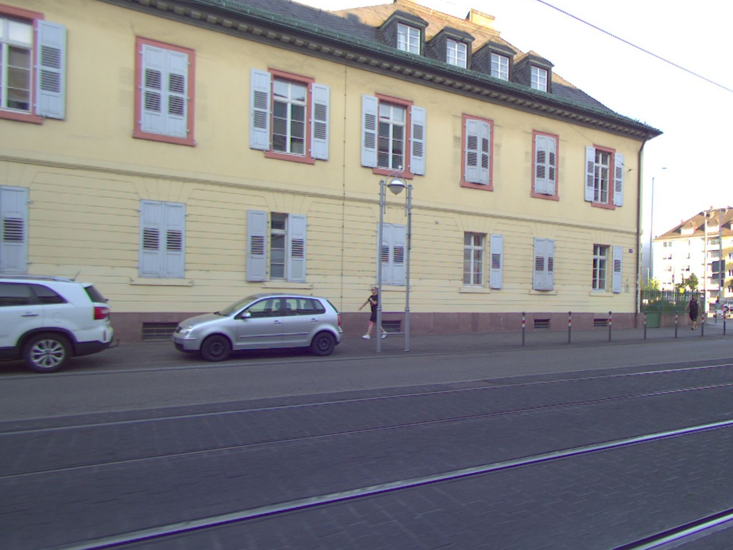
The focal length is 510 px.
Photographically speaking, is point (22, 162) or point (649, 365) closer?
point (649, 365)

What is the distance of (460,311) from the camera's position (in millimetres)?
18721

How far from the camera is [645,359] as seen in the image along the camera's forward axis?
10.6 metres

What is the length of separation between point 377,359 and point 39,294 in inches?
259

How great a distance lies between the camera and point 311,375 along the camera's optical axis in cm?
913

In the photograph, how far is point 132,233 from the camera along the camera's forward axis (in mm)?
14430

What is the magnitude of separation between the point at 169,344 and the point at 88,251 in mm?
3237

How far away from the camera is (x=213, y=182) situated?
1525 cm

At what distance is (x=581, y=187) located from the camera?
2138cm

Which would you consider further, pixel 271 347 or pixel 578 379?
pixel 271 347

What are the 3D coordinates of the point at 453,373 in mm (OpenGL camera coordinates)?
(1649, -1774, -9439)

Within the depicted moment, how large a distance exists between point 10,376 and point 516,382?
8.46 m

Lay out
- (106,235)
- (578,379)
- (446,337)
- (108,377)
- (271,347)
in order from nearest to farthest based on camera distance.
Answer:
1. (578,379)
2. (108,377)
3. (271,347)
4. (106,235)
5. (446,337)

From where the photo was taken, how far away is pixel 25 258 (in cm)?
1347

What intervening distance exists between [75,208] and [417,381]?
34.4ft

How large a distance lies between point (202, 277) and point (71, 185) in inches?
150

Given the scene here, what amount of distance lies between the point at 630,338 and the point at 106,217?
53.8 ft

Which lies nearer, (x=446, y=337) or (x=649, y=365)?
(x=649, y=365)

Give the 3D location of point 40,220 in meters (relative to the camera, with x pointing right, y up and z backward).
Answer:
(-8.00, 1.29, -13.61)

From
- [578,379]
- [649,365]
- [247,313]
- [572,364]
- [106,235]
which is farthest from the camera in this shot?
[106,235]

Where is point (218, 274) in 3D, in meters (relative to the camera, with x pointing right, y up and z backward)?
(-4.23, -0.01, -15.30)

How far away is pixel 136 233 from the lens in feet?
47.4

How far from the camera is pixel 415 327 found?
17861 mm
